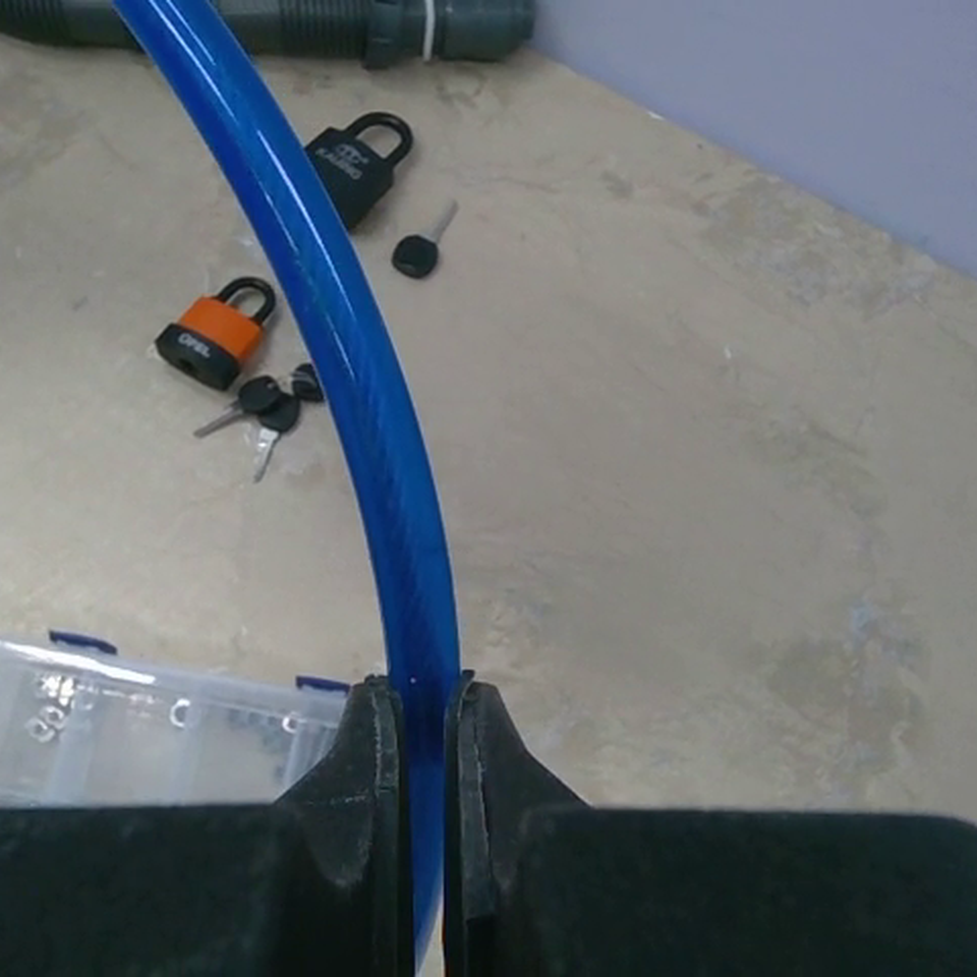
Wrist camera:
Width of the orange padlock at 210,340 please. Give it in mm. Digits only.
45
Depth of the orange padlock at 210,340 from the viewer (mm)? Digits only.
490
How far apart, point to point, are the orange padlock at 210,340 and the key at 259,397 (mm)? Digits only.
41
